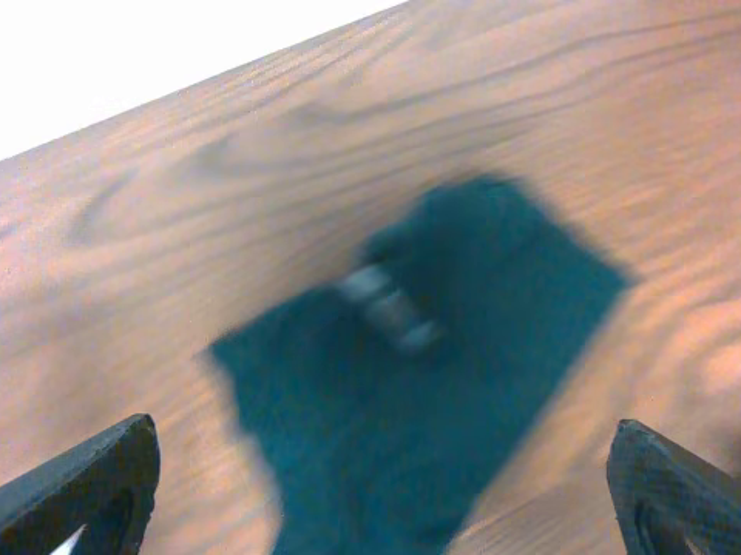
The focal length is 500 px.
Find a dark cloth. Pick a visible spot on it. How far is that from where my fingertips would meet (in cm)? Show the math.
Where the fingertips would meet: at (381, 459), depth ~ 9.5 cm
Dark cloth: at (419, 370), depth ~ 27.0 cm
Forward = object depth - fingertip depth = 27.0 - 9.5 = 17.5 cm
Right of the fingertips ~ 2.0 cm
Down from the fingertips ~ 1.7 cm
Straight-line distance = sqrt(forward**2 + right**2 + down**2) = sqrt(17.5**2 + 2.0**2 + 1.7**2) = 17.7 cm
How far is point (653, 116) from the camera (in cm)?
33.4
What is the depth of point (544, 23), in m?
0.376
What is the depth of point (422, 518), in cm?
24.0
